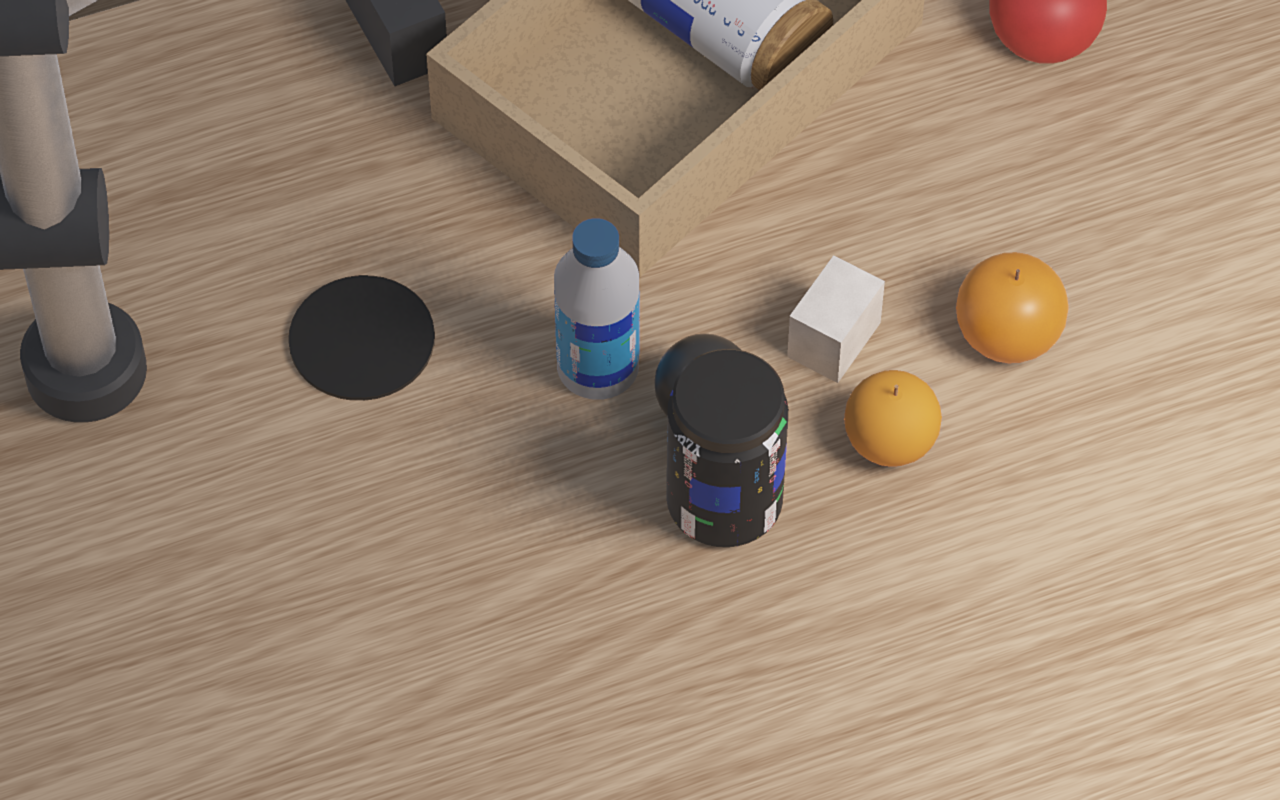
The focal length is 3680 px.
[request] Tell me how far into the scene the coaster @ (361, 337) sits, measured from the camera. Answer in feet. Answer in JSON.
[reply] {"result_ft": 8.2}
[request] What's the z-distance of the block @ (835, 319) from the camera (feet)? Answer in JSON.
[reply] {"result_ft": 8.0}
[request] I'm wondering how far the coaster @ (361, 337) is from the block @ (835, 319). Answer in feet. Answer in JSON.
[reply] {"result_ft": 1.1}
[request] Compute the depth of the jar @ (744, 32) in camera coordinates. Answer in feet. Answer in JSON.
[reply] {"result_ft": 8.4}
